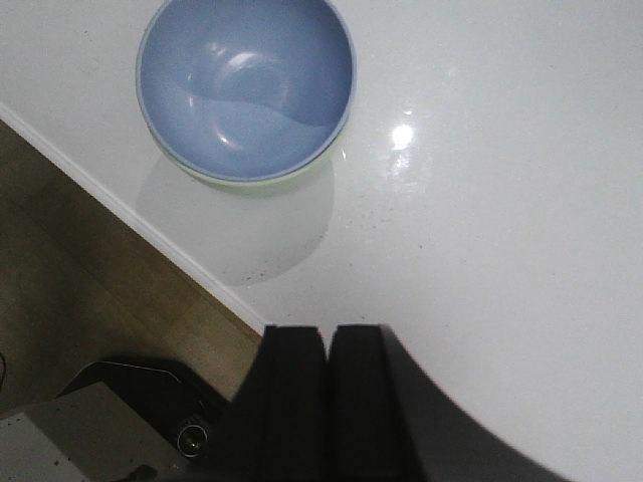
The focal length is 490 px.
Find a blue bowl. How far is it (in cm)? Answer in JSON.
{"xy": [246, 80], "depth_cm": 36.2}
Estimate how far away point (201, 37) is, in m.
0.34
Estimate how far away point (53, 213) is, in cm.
112.0
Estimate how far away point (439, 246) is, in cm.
34.3
